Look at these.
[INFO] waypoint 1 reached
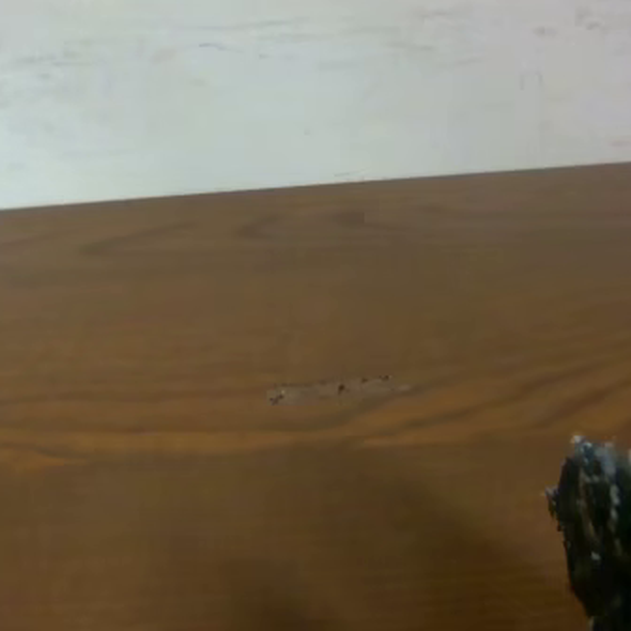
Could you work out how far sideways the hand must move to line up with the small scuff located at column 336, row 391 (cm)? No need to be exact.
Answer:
5 cm to the right
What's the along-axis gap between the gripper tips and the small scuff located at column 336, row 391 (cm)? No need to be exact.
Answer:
22 cm
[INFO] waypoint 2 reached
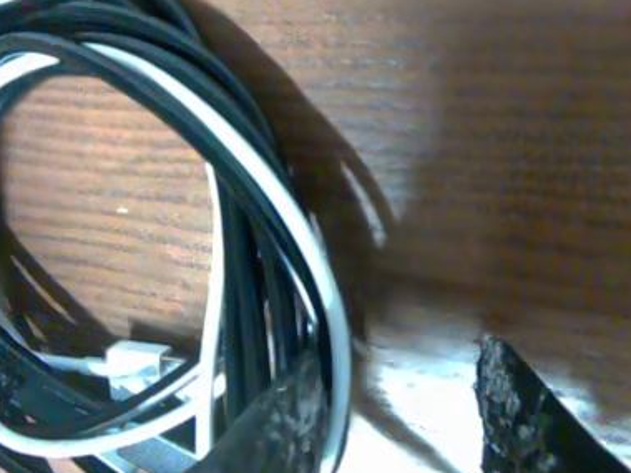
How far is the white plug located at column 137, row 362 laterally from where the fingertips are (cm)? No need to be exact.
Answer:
6 cm to the left
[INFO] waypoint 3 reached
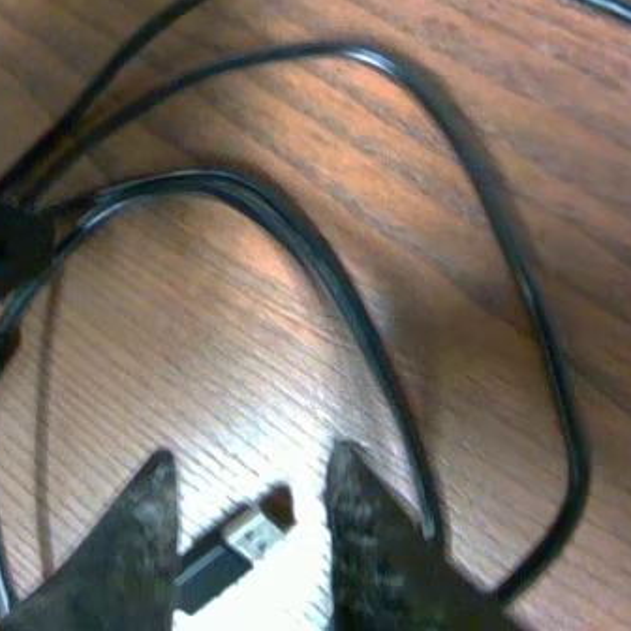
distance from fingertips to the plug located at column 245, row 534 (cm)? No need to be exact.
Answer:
7 cm
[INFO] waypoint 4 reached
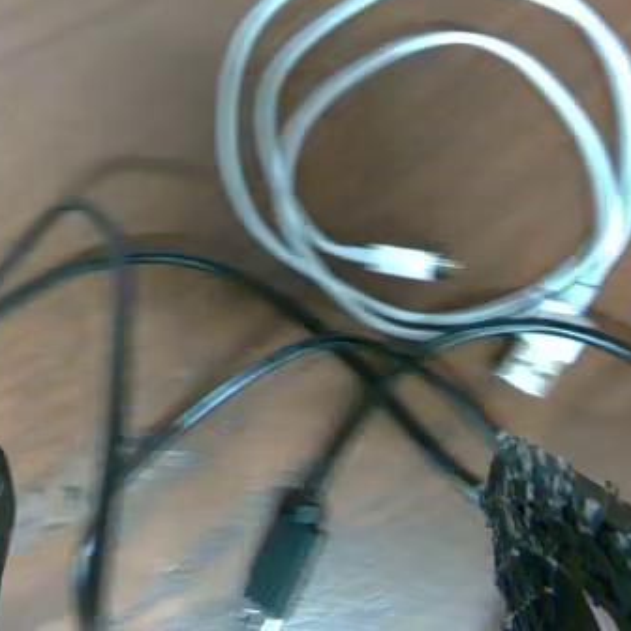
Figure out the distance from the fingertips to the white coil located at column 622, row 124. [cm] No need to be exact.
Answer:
17 cm
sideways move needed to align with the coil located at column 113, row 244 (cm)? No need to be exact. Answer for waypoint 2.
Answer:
6 cm to the left
